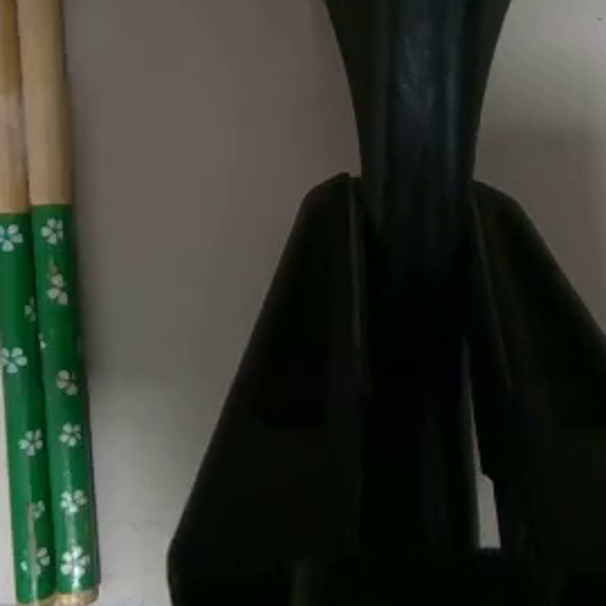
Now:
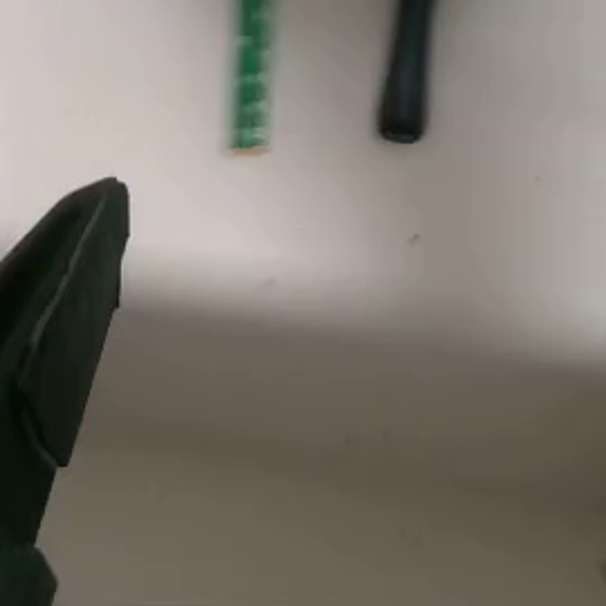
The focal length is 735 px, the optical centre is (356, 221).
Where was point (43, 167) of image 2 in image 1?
out of view
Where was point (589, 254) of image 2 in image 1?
out of view
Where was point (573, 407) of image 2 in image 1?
out of view
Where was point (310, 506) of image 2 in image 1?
out of view
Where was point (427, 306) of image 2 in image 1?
out of view
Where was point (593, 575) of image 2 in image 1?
out of view
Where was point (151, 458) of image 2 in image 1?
out of view
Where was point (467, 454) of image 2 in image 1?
out of view
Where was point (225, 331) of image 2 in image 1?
out of view
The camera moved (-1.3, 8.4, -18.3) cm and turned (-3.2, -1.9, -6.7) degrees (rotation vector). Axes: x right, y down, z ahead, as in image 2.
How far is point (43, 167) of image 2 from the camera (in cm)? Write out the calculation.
Same point in image 1: out of view, so can't triangulate
Depth ≈ 33.2 cm
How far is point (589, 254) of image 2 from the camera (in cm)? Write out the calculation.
Same point in image 1: out of view, so can't triangulate
Depth ≈ 32.5 cm
